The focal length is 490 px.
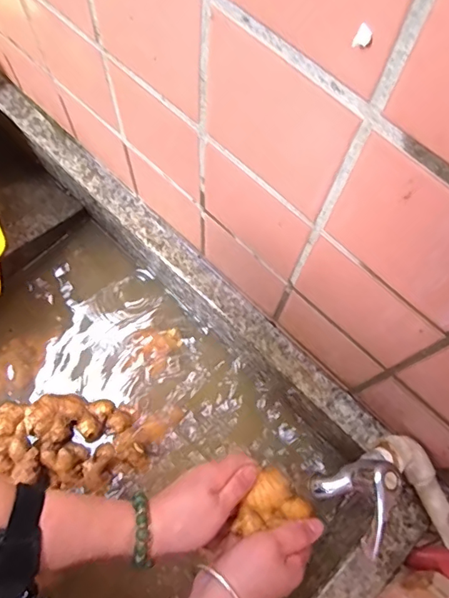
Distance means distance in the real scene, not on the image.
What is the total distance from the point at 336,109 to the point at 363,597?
0.418m

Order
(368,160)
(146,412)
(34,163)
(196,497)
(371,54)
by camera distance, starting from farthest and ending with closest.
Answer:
(34,163) → (146,412) → (196,497) → (368,160) → (371,54)

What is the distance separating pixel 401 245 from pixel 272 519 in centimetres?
29.4

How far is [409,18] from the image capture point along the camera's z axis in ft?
0.562

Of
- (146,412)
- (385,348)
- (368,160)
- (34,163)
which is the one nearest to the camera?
(368,160)

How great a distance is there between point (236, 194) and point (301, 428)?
1.231 ft

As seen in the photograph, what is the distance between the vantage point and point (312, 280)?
0.381 meters

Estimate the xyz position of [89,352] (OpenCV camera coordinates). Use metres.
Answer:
(-0.187, 0.074, 0.675)

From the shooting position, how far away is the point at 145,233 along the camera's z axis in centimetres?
54.6

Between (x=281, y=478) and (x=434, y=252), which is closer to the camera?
(x=434, y=252)

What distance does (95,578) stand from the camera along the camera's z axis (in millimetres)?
592

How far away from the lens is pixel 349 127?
23.2 cm

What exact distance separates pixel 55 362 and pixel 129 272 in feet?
0.542

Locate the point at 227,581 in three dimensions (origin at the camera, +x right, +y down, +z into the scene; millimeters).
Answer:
(3, 227, 396)

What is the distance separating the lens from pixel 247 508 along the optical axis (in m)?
0.445

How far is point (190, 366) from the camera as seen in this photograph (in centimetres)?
67.2

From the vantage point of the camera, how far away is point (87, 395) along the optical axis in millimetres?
650

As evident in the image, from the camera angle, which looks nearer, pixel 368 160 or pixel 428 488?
pixel 368 160

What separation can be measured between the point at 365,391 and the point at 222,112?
0.290 meters

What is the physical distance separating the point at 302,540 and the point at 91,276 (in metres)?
0.462

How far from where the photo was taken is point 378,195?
0.251 meters

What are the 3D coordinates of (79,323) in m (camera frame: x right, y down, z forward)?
(-0.207, 0.036, 0.694)
